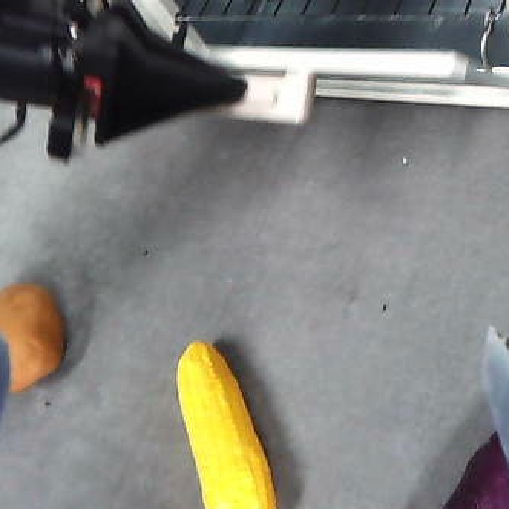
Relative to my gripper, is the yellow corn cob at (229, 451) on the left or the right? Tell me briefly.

Left, no doubt.

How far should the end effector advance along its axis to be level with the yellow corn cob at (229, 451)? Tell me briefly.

About 22.8 centimeters along the axis.

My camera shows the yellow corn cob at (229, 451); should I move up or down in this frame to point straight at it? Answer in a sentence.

Go down.

